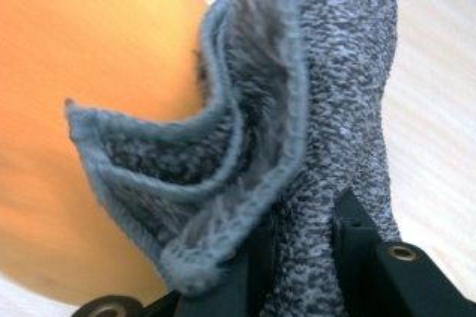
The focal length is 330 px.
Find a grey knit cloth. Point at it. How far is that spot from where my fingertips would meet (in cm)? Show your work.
Where the fingertips would meet: pixel (289, 199), depth ~ 11.2 cm
Grey knit cloth: pixel (307, 135), depth ~ 8.8 cm
Ahead = object depth - fingertip depth = 8.8 - 11.2 = -2.4 cm
Right of the fingertips ~ 0.3 cm
Down from the fingertips ~ -1.8 cm
Distance = sqrt(ahead**2 + right**2 + down**2) = sqrt((-2.4)**2 + 0.3**2 + (-1.8)**2) = 3.0 cm
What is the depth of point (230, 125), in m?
0.096
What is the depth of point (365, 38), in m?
0.097
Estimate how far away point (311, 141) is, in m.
0.088
